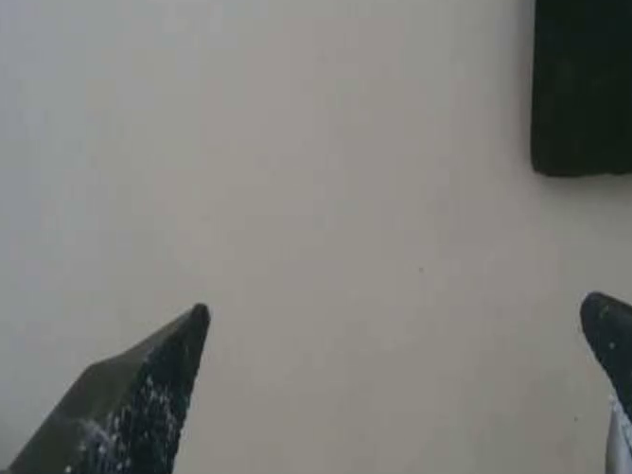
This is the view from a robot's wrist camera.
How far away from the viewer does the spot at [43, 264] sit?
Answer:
approx. 628 millimetres
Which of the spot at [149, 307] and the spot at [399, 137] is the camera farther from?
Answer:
the spot at [149, 307]
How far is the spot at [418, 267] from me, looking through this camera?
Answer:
approx. 536 millimetres
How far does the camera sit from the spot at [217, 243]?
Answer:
approx. 574 millimetres
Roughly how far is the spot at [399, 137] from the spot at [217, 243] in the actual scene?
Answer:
approx. 238 millimetres
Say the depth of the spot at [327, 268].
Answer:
approx. 557 millimetres
